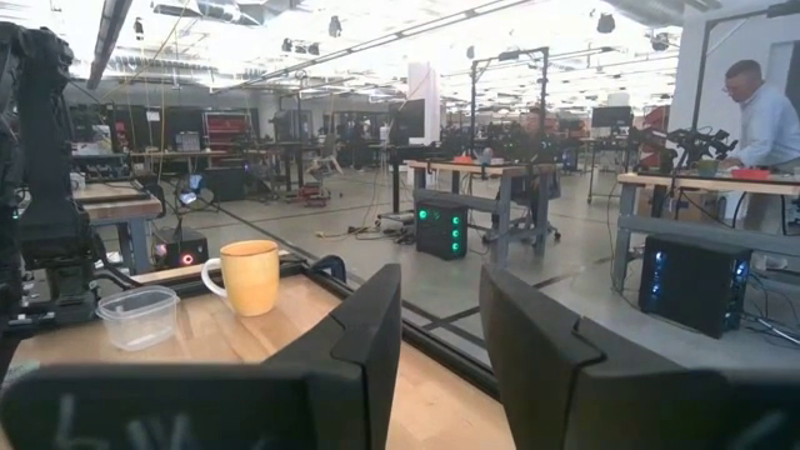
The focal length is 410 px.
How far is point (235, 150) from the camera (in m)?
5.200
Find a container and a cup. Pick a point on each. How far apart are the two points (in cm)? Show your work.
Container: at (134, 311), depth ~ 51.4 cm
Cup: at (248, 261), depth ~ 59.5 cm
Difference in the image plane ~ 12.9 cm
Depth difference = 59.5 - 51.4 = 8.1 cm
Straight-line distance = sqrt(difference in the image plane**2 + depth difference**2) = sqrt(12.9**2 + 8.1**2) = 15.2 cm
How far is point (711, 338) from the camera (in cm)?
234.9
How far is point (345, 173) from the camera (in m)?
5.595
